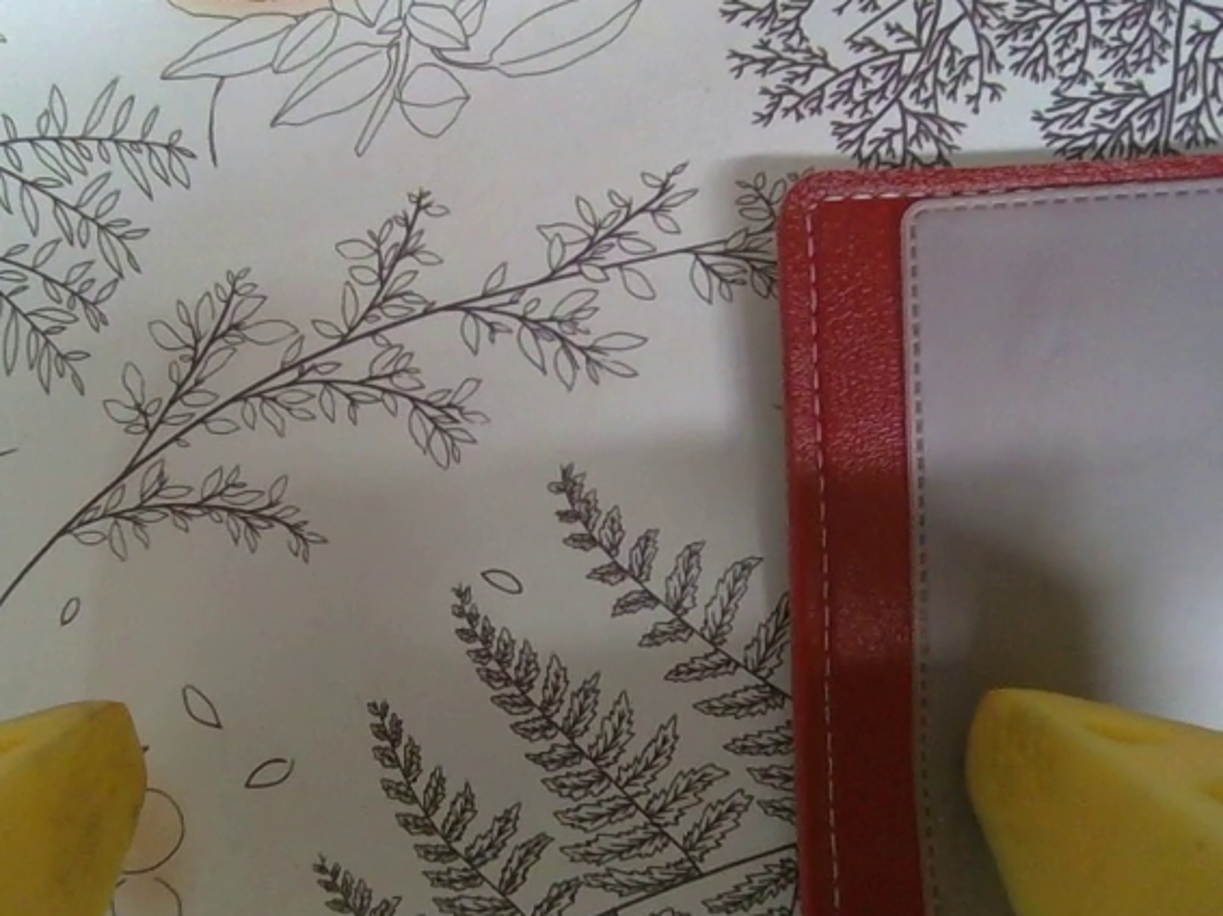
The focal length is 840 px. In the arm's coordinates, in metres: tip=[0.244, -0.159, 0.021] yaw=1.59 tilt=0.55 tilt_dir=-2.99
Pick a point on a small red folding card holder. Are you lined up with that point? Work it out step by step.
Small red folding card holder: at (874, 819)
Going straight down, the gripper lands at: (561, 713)
Offset right in the picture: about 0.037 m
Offset up in the picture: about -0.011 m
Picture right, in the arm's axes = (cos(yaw), sin(yaw)) = (cos(1.59), sin(1.59)) = (-0.019, 1.000)
Picture up, in the arm's axes = (-sin(yaw), cos(yaw)) = (-1.000, -0.019)
Move = offset right * picture right + offset up * picture up = 0.037 * (-0.019, 1.000) + (-0.011) * (-1.000, -0.019) = (0.010, 0.037) m
New position = tip + move = (0.244, -0.159) + (0.010, 0.037) = (0.254, -0.122) m
Length of the move = sqrt(0.010^2 + 0.037^2) = 0.038 m
Lined up (within 0.02 m)? 0.038 >= 0.02, so no
